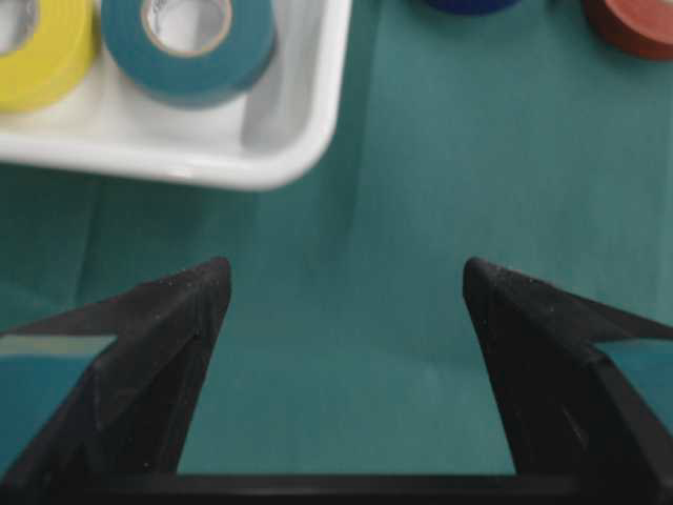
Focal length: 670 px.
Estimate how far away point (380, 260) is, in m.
0.284
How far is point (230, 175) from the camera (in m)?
0.249
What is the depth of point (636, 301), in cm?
28.2
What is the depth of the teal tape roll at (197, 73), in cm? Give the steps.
Actual span ≈ 6.6 cm
Edges: (110, 53), (271, 53)
Span in the image = 271 − 110 = 161 px
Depth = focal length × actual span / span in the image = 670 × 6.6 / 161 = 27.5 cm
